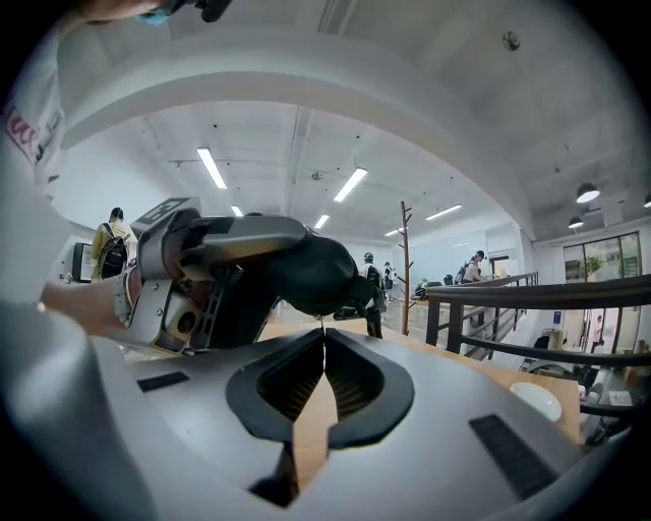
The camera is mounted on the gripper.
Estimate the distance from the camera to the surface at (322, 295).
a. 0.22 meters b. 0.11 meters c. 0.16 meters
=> b
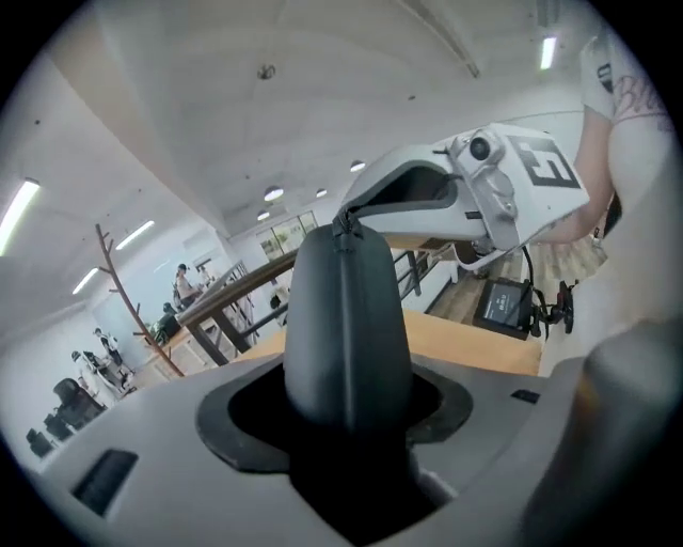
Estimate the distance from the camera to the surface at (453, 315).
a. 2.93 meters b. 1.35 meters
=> b
